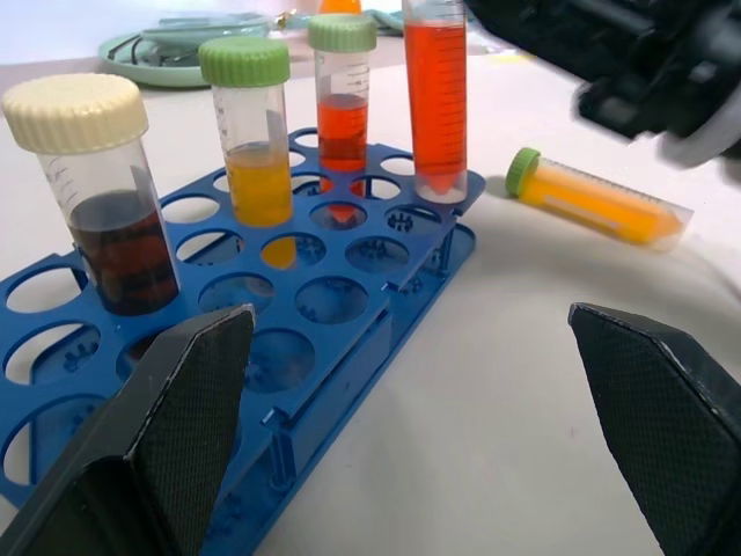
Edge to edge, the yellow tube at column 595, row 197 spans 1.3 inches.
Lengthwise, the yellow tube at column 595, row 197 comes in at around 4.6 inches.
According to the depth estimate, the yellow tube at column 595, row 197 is 11.9 inches from the camera.
